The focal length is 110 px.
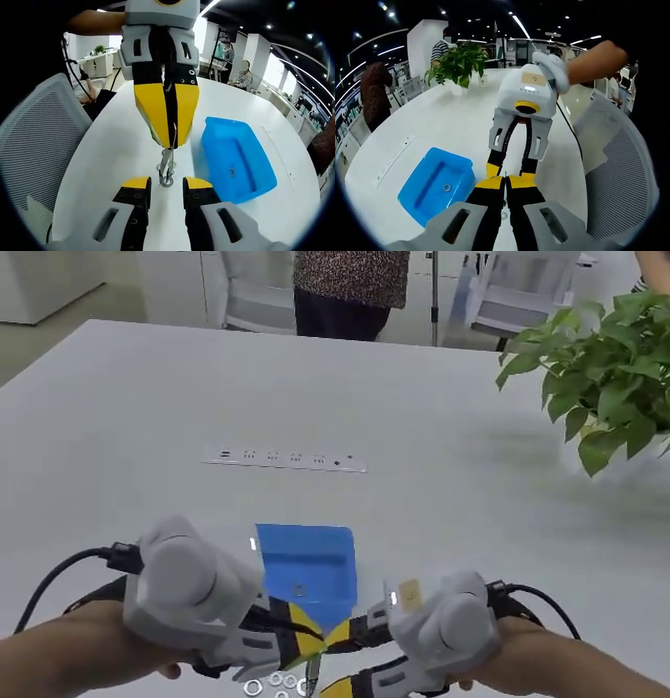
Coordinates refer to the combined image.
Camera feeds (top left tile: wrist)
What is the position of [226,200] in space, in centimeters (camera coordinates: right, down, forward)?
(7.5, 9.3, 10.5)

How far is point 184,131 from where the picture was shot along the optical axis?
3.11 inches

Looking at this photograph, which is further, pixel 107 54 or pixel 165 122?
pixel 107 54

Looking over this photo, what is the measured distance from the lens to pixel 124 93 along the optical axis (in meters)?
0.36

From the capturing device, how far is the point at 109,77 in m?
2.63

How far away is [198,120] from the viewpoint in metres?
0.29

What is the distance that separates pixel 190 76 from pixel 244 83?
2413 mm

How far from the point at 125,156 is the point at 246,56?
15.374 ft

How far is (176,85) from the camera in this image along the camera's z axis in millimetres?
79

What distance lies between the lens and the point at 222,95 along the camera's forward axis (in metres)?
0.47

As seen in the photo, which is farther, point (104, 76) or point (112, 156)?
point (104, 76)

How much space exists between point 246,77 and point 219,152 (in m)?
2.41

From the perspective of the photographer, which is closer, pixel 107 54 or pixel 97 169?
pixel 97 169

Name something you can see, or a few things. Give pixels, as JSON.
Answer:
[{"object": "tweezers", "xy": [167, 157]}]

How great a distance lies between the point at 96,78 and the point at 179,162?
141.78 inches

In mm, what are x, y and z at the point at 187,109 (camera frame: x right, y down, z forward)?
(14, -14, 79)

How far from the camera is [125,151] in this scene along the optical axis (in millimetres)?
190

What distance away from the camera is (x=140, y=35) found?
0.254 ft
